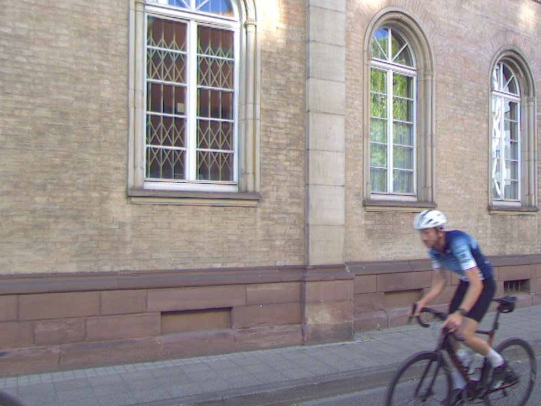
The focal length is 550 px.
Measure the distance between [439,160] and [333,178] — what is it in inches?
104

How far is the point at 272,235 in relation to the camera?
22.2 ft

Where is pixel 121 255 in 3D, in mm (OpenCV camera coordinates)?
(-1603, 547, 6055)

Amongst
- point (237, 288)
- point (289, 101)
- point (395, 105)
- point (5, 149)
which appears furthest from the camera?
point (395, 105)

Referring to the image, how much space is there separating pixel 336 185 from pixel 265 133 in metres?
1.13

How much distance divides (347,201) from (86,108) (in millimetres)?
3598

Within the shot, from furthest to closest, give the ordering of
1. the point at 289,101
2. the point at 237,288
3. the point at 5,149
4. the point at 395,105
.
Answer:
the point at 395,105 → the point at 289,101 → the point at 237,288 → the point at 5,149

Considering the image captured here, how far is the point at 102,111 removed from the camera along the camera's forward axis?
6.00 metres

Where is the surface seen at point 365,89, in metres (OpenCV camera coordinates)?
(1.40, -1.60, 7.93)

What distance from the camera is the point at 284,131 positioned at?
692cm

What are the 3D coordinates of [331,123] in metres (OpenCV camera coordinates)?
(0.80, -0.99, 7.08)

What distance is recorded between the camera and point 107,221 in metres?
5.98

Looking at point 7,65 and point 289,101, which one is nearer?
point 7,65

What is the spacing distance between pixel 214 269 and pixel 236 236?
1.50 ft

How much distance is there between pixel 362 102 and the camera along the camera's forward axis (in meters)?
7.85

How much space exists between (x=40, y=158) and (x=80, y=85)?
83 cm

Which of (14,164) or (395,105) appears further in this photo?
(395,105)

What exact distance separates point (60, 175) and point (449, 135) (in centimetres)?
609

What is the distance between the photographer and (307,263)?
22.5 ft

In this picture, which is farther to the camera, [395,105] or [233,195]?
[395,105]

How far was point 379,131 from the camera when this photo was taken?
8.51 meters

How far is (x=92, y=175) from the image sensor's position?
5974 millimetres

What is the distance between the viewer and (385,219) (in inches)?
317
